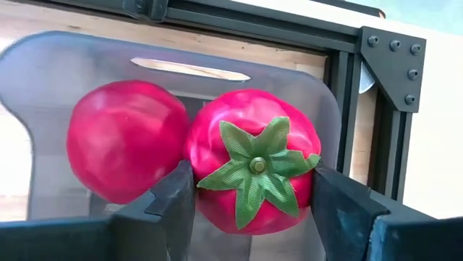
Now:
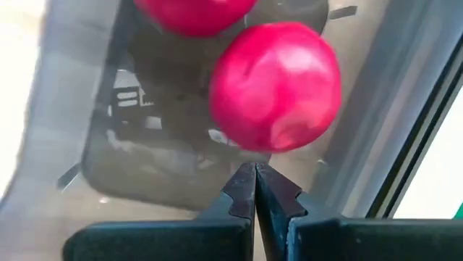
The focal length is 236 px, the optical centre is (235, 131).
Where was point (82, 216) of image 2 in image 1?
out of view
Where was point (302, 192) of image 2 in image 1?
on the gripper
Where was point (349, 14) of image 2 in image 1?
hidden
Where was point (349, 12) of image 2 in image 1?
hidden
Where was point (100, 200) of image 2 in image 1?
out of view
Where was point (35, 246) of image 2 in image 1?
out of view
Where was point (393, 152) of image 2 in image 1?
hidden
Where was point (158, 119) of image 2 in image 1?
hidden
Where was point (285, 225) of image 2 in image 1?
on the gripper
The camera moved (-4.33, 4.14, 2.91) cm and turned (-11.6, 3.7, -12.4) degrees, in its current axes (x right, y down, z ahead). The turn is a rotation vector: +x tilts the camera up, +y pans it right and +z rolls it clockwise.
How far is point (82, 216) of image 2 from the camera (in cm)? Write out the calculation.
In image 1: out of view, so can't triangulate
Depth ≈ 15.8 cm
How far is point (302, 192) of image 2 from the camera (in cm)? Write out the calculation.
In image 1: it moves with the camera, so can't triangulate
Depth ≈ 7.4 cm
